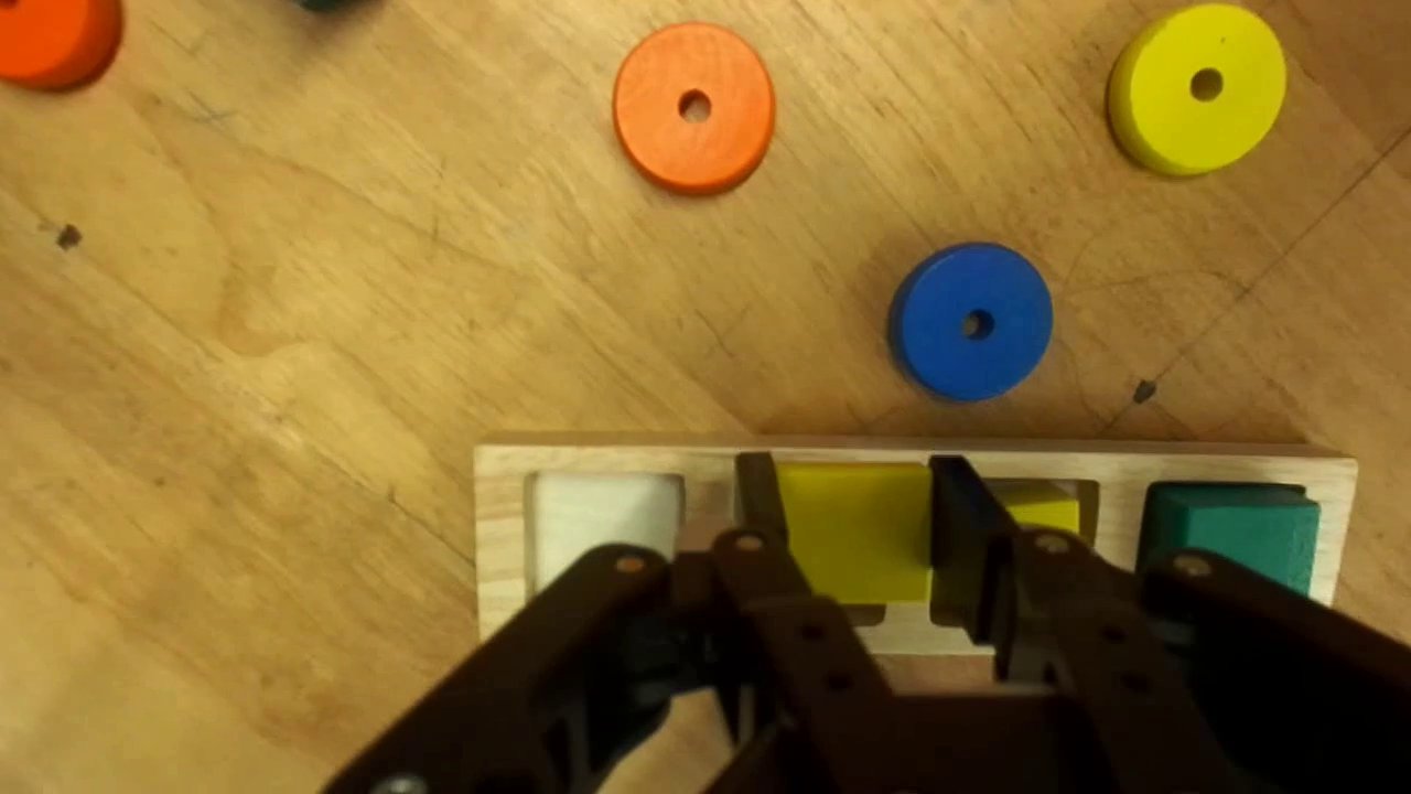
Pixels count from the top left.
> From the camera, which is not to the left of the other, the green block at column 1251, row 522 or the blue disc at column 972, row 304?
[A] the green block [B] the blue disc
A
> If this photo were mirrored horizontally, would the green block at column 1251, row 522 appear to the left or right of the yellow square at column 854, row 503?
[A] left [B] right
A
> Suppose the yellow disc at column 1197, row 75 gets towed away from the blue disc at column 972, row 304. Which side of the yellow disc at column 1197, row 75 is at the back, right or left?
[A] right [B] left
B
